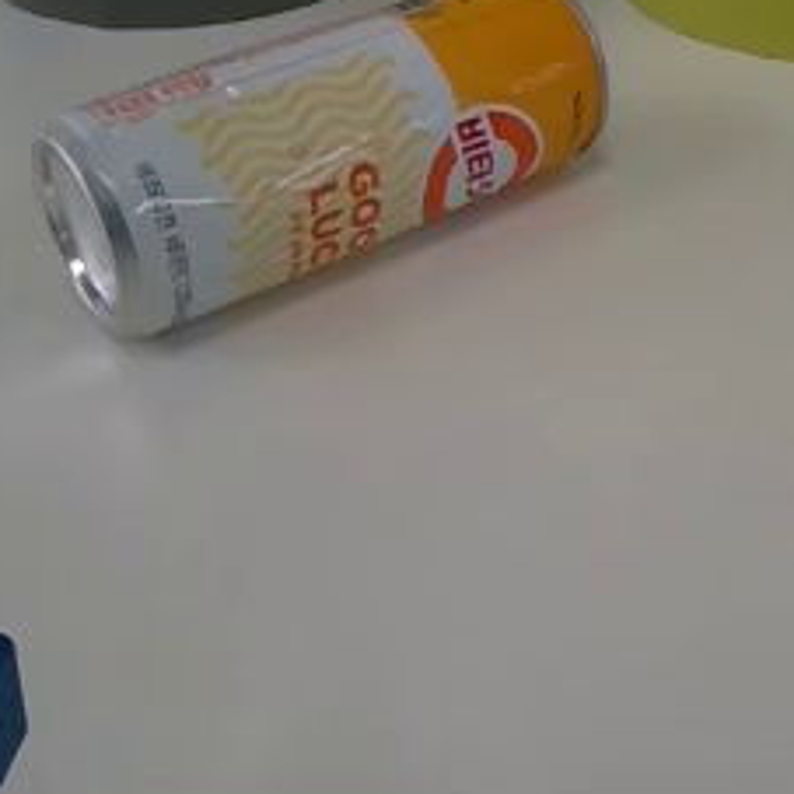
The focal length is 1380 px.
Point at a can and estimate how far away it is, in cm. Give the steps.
Pixel: (236, 176)
Endpoints: (287, 39), (369, 248)
Apparent size = √((369 − 287)² + (248 − 39)²) = 225 px
Physical size ≈ 5.2 cm
Depth = focal length × physical size / apparent size = 1380 × 5.2 / 225 = 31.9 cm
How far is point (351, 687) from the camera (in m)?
0.231
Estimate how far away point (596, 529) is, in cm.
26.0
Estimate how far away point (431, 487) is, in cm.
27.2
